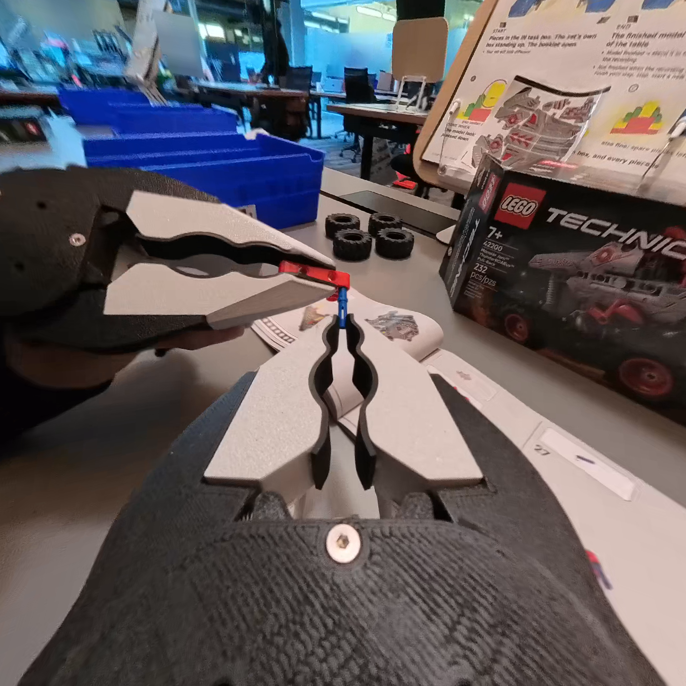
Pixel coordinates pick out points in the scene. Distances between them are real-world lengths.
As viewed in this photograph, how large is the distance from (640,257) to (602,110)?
0.21m

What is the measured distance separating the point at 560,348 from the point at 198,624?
313 mm

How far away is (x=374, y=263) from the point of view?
40.0 centimetres

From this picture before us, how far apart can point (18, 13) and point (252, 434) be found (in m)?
7.01

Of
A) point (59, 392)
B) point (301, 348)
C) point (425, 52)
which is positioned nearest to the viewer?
point (301, 348)

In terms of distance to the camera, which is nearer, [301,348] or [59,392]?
[301,348]

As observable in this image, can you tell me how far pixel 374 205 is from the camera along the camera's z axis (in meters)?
0.59

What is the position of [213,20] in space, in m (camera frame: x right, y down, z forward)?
(-2.050, -5.099, 4.556)

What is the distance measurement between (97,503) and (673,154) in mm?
523

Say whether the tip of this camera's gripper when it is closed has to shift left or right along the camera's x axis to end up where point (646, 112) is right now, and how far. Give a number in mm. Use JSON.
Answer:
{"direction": "right", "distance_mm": 288}

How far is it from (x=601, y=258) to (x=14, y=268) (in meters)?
0.34

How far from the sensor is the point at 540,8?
0.32 m

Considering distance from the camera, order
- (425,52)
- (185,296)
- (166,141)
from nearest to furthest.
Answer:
(185,296)
(166,141)
(425,52)

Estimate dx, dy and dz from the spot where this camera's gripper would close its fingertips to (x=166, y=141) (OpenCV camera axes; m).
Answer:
(-0.288, -0.314, 0.318)

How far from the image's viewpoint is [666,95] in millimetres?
264

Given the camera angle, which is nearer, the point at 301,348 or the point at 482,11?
the point at 301,348

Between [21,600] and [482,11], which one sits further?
[482,11]

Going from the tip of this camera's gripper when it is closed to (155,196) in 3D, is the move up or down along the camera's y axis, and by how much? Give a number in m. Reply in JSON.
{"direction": "up", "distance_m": 0.056}

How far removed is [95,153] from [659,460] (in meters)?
0.73

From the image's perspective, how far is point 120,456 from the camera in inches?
7.27

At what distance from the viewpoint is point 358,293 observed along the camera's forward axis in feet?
1.11

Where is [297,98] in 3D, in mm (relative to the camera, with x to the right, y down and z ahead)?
(-480, -2579, 3031)

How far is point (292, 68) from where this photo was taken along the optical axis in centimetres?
335.9

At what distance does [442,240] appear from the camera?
0.46 m

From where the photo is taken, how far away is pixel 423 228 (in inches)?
20.04

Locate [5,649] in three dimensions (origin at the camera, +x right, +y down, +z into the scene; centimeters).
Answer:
(-14.3, 13.0, 12.2)

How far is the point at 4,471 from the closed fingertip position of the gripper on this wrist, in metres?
0.23
